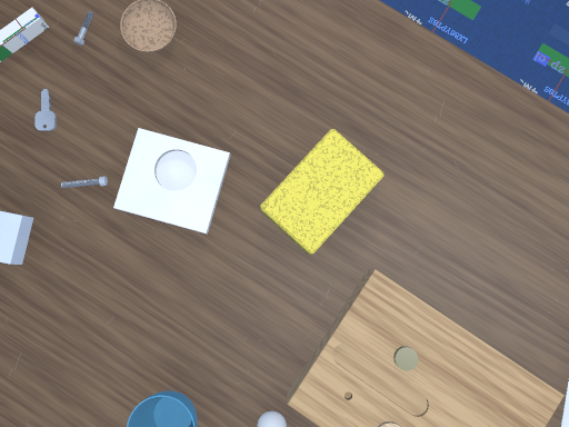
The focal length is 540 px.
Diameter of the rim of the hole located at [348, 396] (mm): 7
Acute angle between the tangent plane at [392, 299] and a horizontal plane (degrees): 0
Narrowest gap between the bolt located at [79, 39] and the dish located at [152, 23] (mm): 33
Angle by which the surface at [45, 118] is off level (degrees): 1
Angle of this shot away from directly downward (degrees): 6
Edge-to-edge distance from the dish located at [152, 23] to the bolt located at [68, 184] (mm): 128
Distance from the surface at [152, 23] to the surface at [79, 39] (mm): 74
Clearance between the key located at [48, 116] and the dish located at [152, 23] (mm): 92
